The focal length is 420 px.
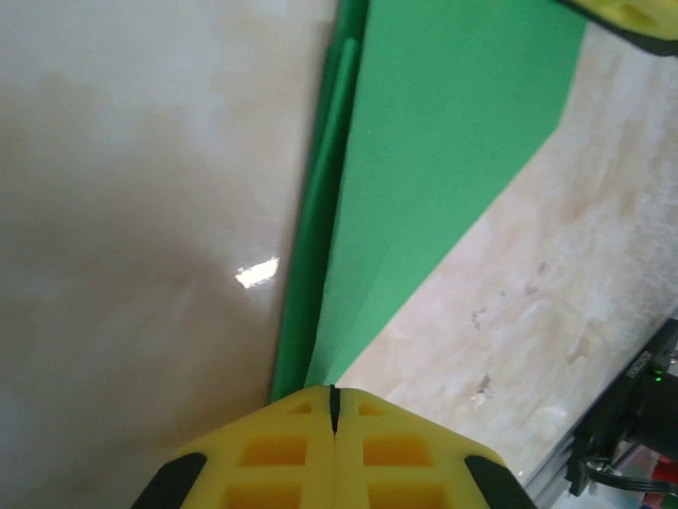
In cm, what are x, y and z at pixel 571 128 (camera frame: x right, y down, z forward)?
(8.7, -4.7, 15.0)

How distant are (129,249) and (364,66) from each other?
0.183 ft

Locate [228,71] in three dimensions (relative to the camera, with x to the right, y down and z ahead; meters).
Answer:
(-0.017, -0.031, 0.068)

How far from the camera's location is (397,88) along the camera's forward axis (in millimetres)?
90

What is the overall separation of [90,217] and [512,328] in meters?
0.15

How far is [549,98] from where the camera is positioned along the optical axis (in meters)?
0.13

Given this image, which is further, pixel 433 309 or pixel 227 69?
pixel 433 309

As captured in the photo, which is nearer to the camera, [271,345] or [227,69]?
[227,69]

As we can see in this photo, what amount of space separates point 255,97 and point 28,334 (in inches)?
2.03

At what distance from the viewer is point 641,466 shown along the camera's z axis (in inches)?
12.52

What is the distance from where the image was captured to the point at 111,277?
0.216ft

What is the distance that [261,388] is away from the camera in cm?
9.3

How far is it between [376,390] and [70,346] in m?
0.08

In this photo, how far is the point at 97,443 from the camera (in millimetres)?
72

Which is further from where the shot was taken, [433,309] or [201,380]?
[433,309]

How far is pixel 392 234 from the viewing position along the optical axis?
0.10 meters

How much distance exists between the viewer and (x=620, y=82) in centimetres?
16.4
